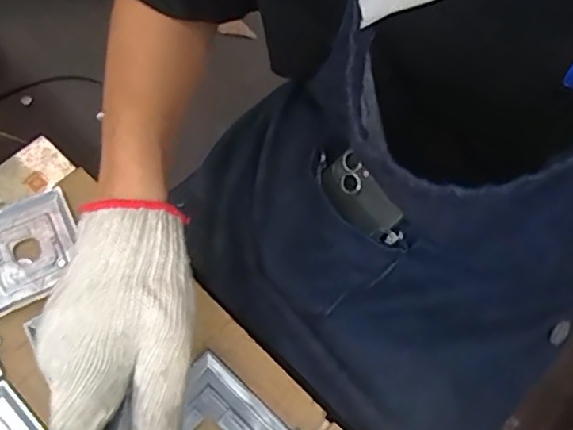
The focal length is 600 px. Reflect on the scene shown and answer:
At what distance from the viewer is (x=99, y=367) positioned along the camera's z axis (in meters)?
0.280

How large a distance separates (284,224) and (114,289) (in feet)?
0.872

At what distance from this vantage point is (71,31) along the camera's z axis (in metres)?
1.454

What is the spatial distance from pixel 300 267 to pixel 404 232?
10.5cm

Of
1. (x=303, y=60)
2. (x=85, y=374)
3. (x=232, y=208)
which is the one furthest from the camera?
(x=232, y=208)

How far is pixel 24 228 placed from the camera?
480mm

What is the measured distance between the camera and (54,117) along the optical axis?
1.328 meters

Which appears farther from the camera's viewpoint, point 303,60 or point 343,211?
point 343,211

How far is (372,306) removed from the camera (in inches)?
20.61

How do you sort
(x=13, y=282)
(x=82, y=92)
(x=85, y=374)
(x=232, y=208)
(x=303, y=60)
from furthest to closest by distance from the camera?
(x=82, y=92) > (x=232, y=208) > (x=13, y=282) > (x=303, y=60) > (x=85, y=374)

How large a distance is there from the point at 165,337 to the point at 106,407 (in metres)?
0.042

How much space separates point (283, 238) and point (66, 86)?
1027 millimetres

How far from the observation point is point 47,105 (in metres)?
1.326

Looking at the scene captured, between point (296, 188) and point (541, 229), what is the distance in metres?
0.243

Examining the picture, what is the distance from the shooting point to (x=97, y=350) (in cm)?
28.0

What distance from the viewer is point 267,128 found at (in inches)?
21.98

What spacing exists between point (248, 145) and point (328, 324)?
180mm

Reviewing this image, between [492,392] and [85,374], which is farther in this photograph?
[492,392]

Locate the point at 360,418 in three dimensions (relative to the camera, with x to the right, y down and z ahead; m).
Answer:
(0.057, 0.161, 0.487)

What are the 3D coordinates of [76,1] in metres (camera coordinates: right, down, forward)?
(-0.534, -0.541, 1.454)

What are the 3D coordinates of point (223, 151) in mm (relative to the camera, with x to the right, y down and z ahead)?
(-63, -62, 583)

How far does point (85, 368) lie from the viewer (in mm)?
277

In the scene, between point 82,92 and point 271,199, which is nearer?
point 271,199
